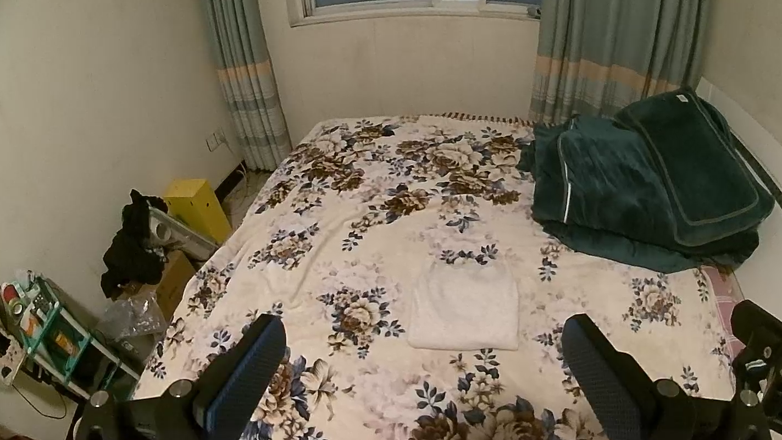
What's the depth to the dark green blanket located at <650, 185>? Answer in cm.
~86.3 cm.

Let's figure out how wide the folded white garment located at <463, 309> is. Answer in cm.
~27.8 cm.

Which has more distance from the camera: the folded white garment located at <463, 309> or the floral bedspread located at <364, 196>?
The floral bedspread.

